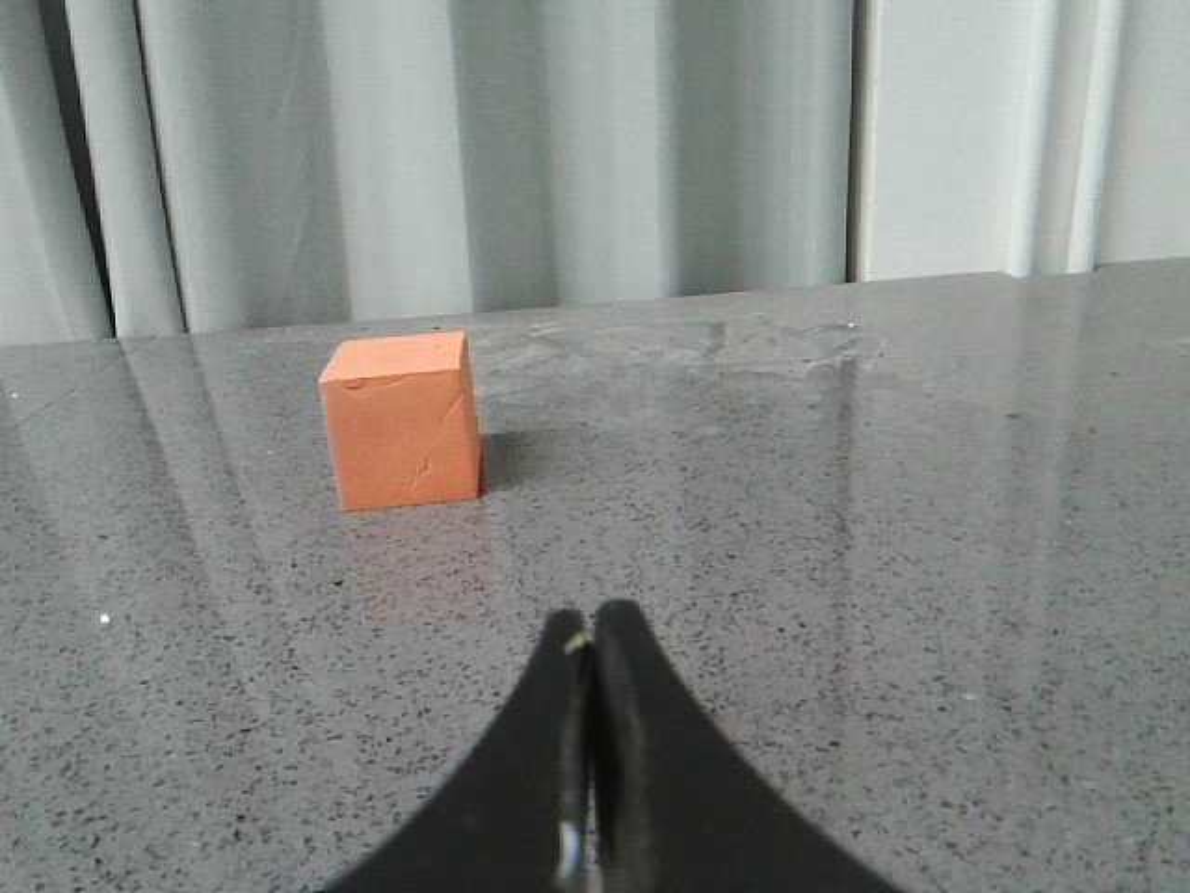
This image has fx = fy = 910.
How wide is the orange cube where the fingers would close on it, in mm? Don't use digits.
sixty-two millimetres

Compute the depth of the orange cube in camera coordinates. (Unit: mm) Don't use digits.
three hundred ninety millimetres

